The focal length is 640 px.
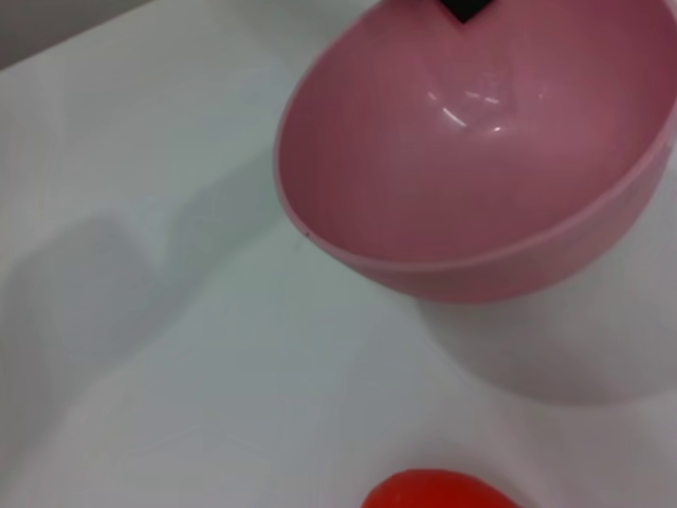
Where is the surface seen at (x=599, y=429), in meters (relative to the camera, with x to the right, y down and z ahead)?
(0.109, 0.075, 0.278)

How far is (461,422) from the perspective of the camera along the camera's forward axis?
29.2 centimetres

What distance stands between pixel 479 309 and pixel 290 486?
0.125 m

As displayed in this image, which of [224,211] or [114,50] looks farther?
[114,50]

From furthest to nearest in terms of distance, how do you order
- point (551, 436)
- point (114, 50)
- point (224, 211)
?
point (114, 50)
point (224, 211)
point (551, 436)

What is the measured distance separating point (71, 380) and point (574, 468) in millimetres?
260

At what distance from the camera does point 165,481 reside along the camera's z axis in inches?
12.08

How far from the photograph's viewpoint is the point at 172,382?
1.117 ft

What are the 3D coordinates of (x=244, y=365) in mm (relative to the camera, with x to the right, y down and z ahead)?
(-53, 58, 336)

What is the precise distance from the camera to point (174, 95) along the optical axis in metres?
0.503

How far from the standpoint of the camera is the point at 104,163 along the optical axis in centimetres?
46.6

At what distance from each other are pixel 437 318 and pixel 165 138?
25.8cm

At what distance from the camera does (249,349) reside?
341mm

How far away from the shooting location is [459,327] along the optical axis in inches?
12.58

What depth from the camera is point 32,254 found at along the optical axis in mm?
420

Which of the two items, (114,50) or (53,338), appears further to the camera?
(114,50)

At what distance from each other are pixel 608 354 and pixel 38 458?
28.3cm

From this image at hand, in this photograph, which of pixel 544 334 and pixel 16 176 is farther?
pixel 16 176

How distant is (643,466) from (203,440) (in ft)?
0.650

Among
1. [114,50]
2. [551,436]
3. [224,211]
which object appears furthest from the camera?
[114,50]

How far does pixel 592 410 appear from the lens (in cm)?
28.4

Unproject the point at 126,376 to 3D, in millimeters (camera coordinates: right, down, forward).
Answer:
(-119, 65, 349)

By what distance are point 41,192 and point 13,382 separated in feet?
0.510
